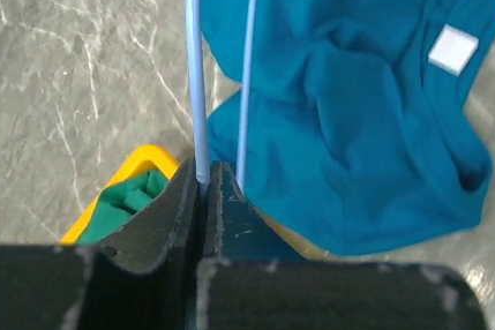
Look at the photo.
Set the gripper width for the small white label @ <454, 47>: how wide is it in inches? Tell me briefly.
Answer:
Probably around 1.0 inches.
